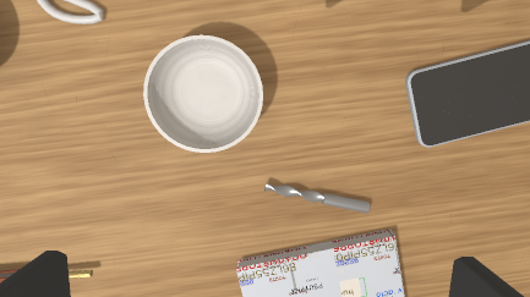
end effector lateral offset to the bowl @ (x=203, y=93): left 2 inches
gripper move toward the phone @ (x=493, y=89): right 8 inches / up 1 inch / forward 8 inches
claw tip to the drill bit @ (x=322, y=198) distance: 9 inches
finger alignment to pixel (x=23, y=64): left 8 inches / up 2 inches
L/R of pixel (x=72, y=127) w.r.t. gripper: left
fingertips to the bowl @ (x=203, y=93) along approach axis: 8 inches
fingertip plane to pixel (x=72, y=127): 8 inches
